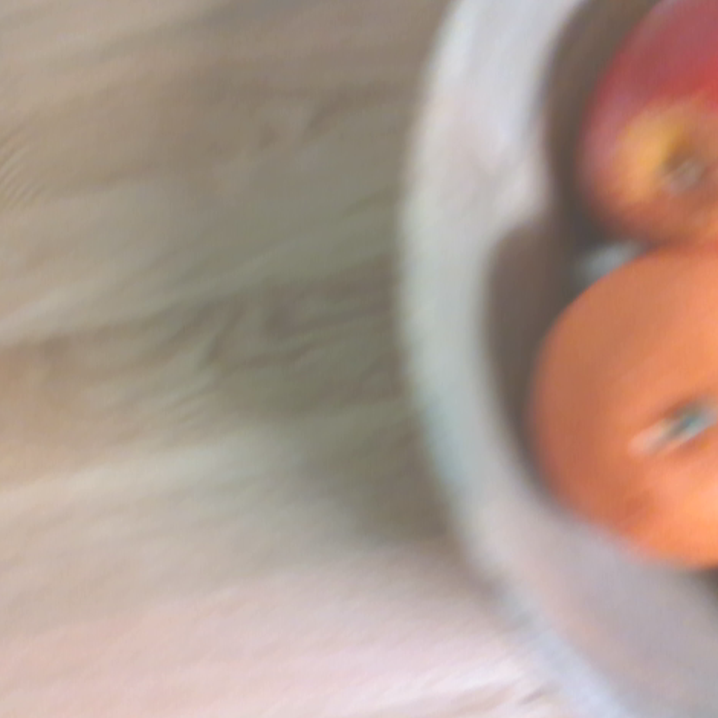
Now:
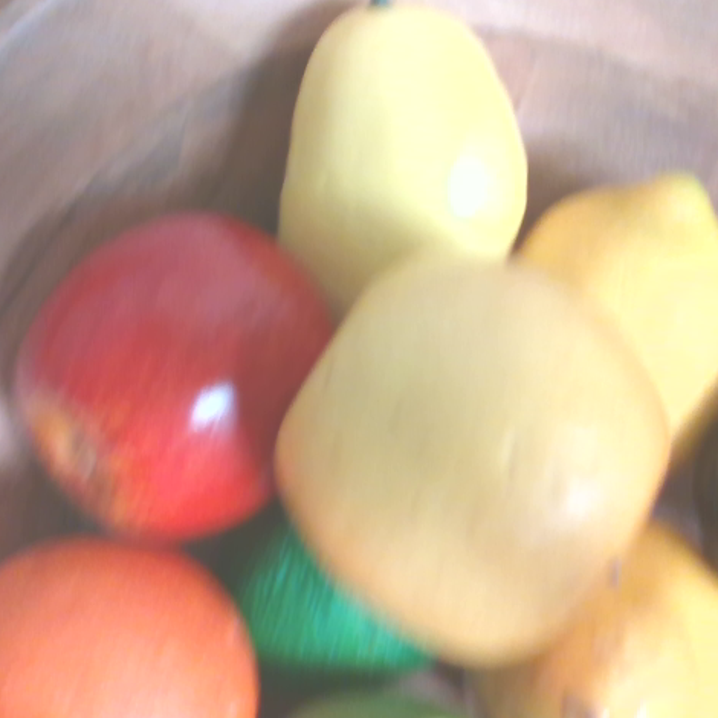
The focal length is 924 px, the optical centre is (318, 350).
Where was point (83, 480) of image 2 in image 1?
[669, 201]
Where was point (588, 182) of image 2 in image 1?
out of view
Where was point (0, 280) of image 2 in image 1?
[552, 40]
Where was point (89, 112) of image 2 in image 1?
out of view
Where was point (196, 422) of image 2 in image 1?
out of view
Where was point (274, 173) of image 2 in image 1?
out of view
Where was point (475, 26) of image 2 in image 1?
out of view
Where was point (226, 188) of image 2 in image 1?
out of view
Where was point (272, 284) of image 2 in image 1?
out of view
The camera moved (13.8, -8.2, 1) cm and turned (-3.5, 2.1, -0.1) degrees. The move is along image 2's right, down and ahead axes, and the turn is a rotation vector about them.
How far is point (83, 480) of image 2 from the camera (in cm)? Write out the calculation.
Same point in image 1: (669, 201)
Lens distortion: small
Corrected for the turn = (669, 201) rotated by (3.5, -2.1, 0.1) degrees = (635, 145)
Disparity in x = 635 − 83 = 552 px
Pixels from centre = 635 − 318 = 317 px
Depth = (focal length × move right − pixels from centre × move ahead) / disparity = (924 × 13.8 − 317 × 1) / 552 = (12751.2 − 317) / 552 = 12434.2 / 552 = 22.5 cm
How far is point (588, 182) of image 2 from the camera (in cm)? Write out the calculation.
Same point in image 1: out of view, so can't triangulate
Depth by eye ≈ 26.2 cm
